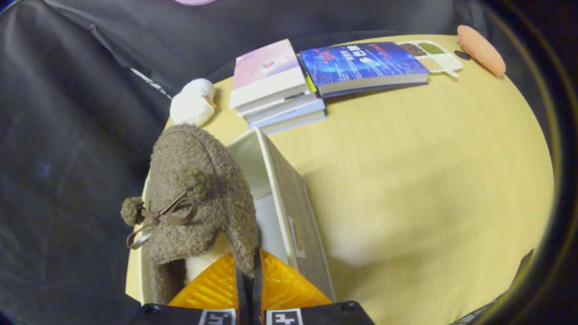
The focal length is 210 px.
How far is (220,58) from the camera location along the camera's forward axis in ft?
2.280

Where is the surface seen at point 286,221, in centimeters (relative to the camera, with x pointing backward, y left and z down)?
(-16.9, 0.1, 5.5)

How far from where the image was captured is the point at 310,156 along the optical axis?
1.264 ft

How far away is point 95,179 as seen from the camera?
482 millimetres

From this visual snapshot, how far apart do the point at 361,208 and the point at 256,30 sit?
2.332 feet

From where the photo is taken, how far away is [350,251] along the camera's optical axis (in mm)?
275

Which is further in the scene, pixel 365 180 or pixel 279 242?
pixel 365 180

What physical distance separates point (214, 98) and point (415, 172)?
57.9cm

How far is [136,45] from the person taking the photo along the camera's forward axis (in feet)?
1.802

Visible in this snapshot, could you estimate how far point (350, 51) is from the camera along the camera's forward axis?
1.398ft

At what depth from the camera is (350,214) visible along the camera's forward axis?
0.306 meters

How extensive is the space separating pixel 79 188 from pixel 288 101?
68.6 centimetres

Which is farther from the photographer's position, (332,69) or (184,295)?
(332,69)

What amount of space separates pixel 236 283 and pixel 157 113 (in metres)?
0.883

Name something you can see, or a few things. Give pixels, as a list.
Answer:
- fuzzy shoe (194,190)
- box (294,203)

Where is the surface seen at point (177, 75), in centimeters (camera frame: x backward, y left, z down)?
(-72.9, 44.2, -42.5)

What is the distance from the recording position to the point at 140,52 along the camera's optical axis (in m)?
0.588

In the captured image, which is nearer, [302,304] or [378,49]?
[302,304]
